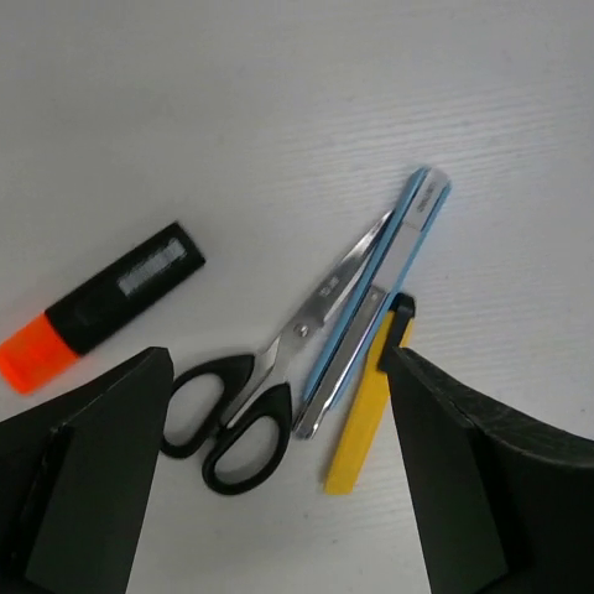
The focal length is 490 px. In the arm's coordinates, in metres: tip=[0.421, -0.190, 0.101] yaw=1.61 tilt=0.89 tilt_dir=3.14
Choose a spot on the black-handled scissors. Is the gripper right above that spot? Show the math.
Black-handled scissors: at (256, 389)
Spot straight below the gripper: (276, 338)
Offset right in the image ≈ -0.010 m
Offset up in the image ≈ -0.024 m
Image right, in the arm's axes = (cos(yaw), sin(yaw)) = (cos(1.61), sin(1.61)) = (-0.039, 0.999)
Image up, in the arm's axes = (-sin(yaw), cos(yaw)) = (-0.999, -0.039)
Move = offset right × image right + offset up × image up = -0.010 × (-0.039, 0.999) + (-0.024) × (-0.999, -0.039) = (0.024, -0.009) m
Target = tip + move = (0.421, -0.190) + (0.024, -0.009) = (0.445, -0.199) m
Length of the move = √(0.024² + (-0.009)²) = 0.026 m
Lined up (within 0.02 m)? 0.026 ≥ 0.02, so no
